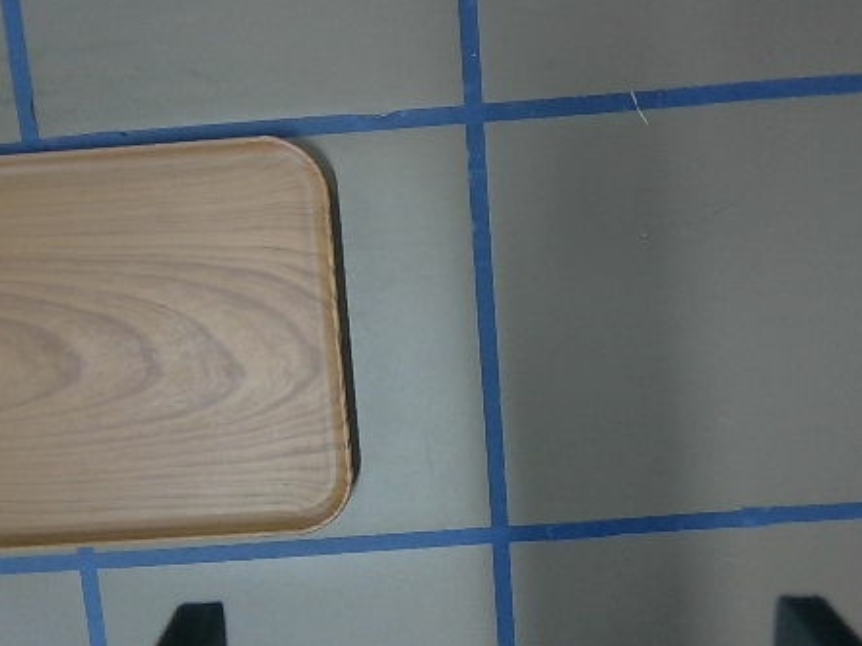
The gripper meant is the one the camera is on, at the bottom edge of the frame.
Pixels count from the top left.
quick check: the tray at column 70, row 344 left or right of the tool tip From what I can see, left.
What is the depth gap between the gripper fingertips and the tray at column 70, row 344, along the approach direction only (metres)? About 0.341 metres along the axis.
